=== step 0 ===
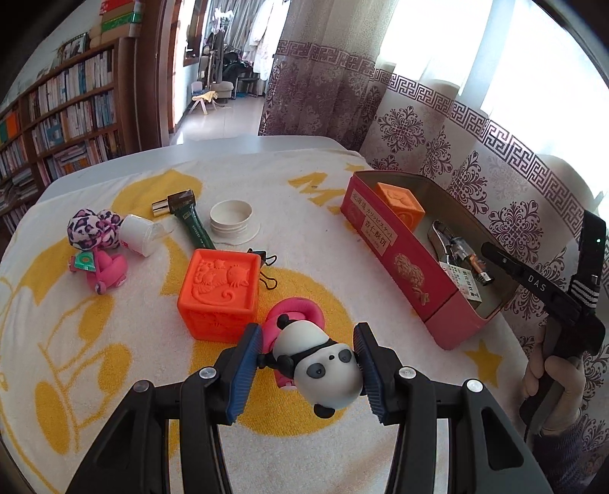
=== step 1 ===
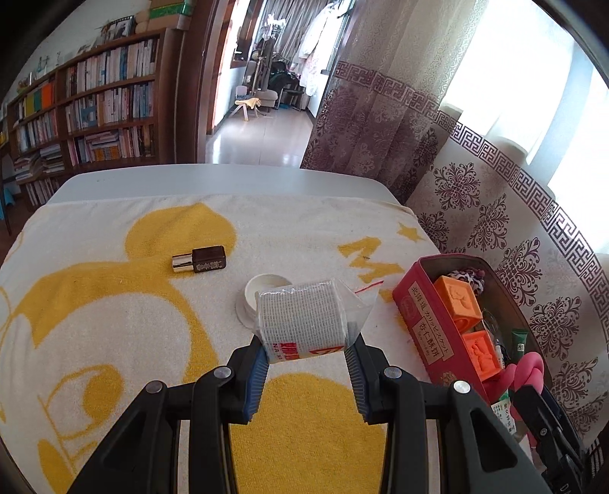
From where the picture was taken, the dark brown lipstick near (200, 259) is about 8.8 in away.
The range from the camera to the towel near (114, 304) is 6.9 in.
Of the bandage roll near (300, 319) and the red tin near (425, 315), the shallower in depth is the bandage roll.
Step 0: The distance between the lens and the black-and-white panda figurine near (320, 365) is 3.6 in.
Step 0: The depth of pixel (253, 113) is 108.6 in.
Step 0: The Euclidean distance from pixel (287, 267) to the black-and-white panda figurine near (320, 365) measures 6.1 in.
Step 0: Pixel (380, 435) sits 5.6 in from the camera.
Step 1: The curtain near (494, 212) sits 13.9 in from the camera.
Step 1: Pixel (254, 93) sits 108.8 in from the camera.
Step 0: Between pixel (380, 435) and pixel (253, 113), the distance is 142.1 in.
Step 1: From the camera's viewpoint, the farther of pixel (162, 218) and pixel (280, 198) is pixel (280, 198).
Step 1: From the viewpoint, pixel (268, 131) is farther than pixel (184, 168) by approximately 86.9 in.
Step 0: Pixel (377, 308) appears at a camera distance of 8.8 in.
